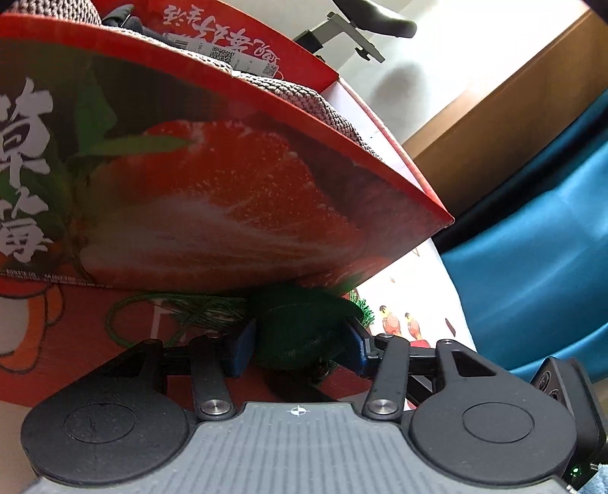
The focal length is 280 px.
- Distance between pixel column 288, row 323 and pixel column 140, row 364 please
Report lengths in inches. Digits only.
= 2.8
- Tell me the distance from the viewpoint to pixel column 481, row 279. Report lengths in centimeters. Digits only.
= 50.1
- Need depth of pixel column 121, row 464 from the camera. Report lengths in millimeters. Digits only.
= 35
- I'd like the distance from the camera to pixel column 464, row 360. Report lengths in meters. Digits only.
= 0.079
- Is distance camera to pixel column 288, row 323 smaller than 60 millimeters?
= no
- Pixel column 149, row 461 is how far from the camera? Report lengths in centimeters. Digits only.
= 3.8
